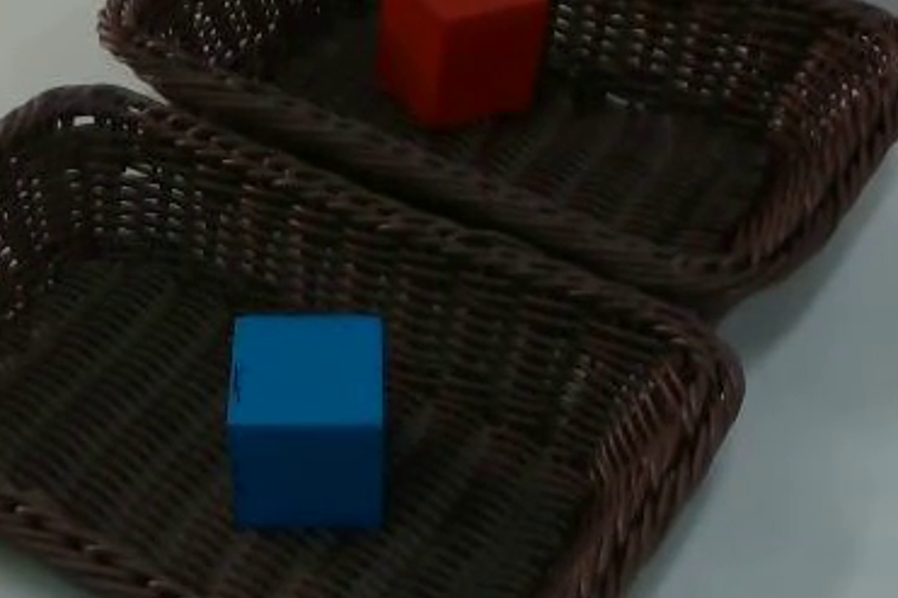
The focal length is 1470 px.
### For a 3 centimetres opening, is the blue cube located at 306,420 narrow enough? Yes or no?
No.

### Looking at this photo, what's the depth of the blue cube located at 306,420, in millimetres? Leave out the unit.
453

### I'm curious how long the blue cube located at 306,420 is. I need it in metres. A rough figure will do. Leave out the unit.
0.07

